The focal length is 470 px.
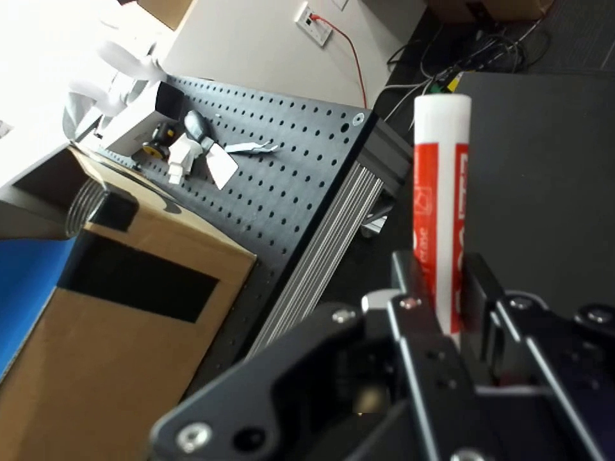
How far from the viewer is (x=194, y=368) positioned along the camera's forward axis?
0.482 meters

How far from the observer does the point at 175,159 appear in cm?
62.0

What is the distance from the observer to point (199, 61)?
3.657 ft

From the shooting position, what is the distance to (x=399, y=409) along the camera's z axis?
9.0 centimetres

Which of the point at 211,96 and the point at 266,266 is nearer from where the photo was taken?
the point at 266,266

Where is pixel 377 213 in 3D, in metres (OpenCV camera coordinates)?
(0.076, -0.019, 0.506)

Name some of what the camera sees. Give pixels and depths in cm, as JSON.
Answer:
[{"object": "marker", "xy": [440, 180], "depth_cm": 14.5}, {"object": "cardboard box", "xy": [109, 359], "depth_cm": 42.2}, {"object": "perforated metal bench", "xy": [296, 180], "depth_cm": 47.9}]

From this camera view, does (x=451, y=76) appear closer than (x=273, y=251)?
No

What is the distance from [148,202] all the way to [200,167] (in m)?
0.225

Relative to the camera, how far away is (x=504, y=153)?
1.395 ft

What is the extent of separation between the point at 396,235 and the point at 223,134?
27.4 centimetres

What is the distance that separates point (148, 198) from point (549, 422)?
410mm

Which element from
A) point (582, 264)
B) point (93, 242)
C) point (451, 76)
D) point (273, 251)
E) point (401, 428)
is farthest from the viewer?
point (451, 76)

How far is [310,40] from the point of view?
1.255 m

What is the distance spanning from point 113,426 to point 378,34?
1.263 meters

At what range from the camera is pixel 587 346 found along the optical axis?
0.334 feet

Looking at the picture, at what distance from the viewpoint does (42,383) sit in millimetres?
394

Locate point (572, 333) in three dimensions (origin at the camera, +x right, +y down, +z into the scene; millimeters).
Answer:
(60, 24, 102)
